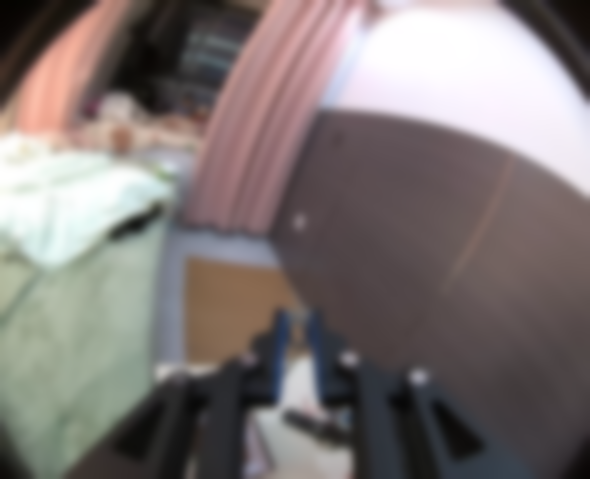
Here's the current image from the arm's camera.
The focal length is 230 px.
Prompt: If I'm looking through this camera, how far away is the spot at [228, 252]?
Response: About 1.541 m

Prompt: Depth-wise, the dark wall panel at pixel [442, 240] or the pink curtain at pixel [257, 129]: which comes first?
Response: The dark wall panel

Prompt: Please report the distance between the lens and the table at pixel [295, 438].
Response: About 0.301 m

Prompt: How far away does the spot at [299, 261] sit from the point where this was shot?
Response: About 1.444 m

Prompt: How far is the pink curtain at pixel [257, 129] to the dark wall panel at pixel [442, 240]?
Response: About 1.283 m

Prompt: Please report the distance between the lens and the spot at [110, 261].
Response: About 0.445 m

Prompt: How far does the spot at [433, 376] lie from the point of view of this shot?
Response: About 0.605 m

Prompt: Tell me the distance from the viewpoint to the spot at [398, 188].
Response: About 0.869 m

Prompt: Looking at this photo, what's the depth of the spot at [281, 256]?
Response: About 1.668 m

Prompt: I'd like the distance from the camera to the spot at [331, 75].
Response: About 1.274 m

